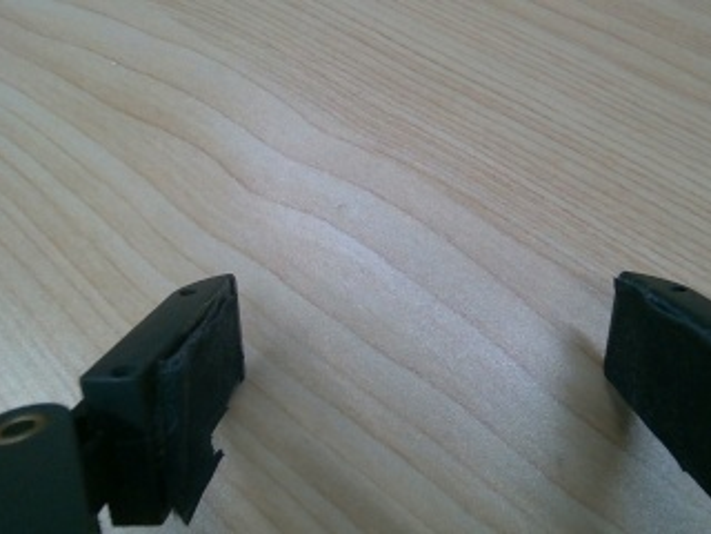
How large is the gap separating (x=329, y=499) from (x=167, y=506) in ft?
0.115

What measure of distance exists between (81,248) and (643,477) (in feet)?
0.441

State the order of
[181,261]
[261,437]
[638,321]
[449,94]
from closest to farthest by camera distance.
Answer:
[638,321]
[261,437]
[181,261]
[449,94]

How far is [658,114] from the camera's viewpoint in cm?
13.6

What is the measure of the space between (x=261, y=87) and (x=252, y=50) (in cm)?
1.8

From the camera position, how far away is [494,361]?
0.337ft

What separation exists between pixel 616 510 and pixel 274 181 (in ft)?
0.350

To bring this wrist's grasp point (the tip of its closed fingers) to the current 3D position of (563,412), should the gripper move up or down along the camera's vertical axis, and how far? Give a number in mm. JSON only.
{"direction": "down", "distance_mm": 24}

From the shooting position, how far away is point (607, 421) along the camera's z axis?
96mm

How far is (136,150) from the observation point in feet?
0.447

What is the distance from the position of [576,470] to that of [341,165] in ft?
0.297

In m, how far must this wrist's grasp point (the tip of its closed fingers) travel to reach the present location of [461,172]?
0.038

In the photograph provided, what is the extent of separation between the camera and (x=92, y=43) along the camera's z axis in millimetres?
159

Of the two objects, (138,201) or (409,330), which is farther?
(138,201)

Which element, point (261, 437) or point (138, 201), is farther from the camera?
point (138, 201)

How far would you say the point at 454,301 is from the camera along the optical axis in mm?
110

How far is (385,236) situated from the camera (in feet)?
0.392

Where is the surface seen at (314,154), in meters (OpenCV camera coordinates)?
(-0.011, -0.031, 0.133)

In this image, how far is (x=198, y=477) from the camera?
7.3 centimetres

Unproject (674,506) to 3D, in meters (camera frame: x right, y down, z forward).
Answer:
(0.060, 0.045, 0.088)

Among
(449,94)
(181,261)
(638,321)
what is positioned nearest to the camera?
(638,321)

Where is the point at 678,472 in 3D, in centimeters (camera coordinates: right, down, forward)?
(6.3, 4.0, 9.0)

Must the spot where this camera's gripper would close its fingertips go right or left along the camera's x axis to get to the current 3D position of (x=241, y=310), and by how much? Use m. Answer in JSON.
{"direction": "left", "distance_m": 0.041}

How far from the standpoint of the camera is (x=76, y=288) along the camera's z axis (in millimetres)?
116

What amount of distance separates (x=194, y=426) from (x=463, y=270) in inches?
2.71

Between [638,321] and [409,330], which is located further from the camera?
[409,330]

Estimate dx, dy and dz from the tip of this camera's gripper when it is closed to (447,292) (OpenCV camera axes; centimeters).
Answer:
(0.7, -0.1, 0.0)
